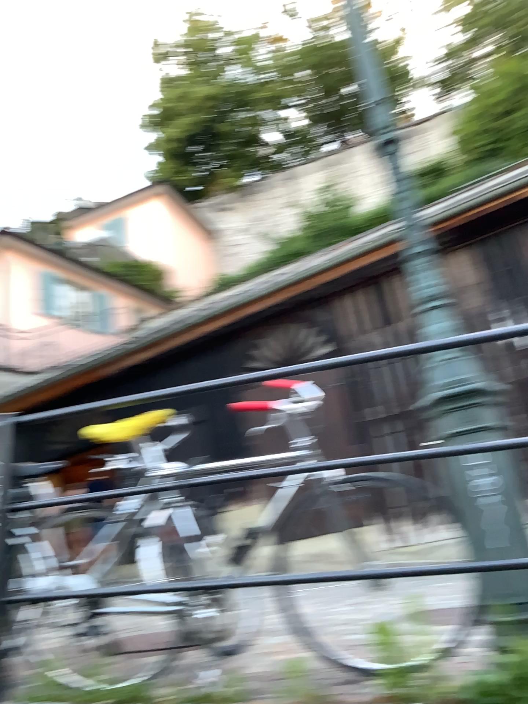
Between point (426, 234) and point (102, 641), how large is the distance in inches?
96.1

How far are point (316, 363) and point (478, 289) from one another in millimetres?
584

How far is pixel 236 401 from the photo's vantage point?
184 centimetres

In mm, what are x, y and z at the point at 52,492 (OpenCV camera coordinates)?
(-717, 503, 1995)

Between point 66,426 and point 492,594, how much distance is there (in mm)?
1480

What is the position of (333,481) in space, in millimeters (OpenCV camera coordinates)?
(226, 442, 1894)

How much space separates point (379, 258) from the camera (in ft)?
7.21

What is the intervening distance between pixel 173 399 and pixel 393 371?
73cm

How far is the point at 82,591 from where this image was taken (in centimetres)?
212

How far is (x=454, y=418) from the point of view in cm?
185

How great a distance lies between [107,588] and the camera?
2047mm

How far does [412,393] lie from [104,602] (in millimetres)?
1322

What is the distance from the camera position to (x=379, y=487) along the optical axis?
190 centimetres

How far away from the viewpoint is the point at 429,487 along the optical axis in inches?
72.9

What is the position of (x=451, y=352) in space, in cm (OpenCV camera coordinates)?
(60, 2, 188)

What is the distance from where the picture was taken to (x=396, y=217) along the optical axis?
220cm

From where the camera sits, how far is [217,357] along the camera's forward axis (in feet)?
6.85
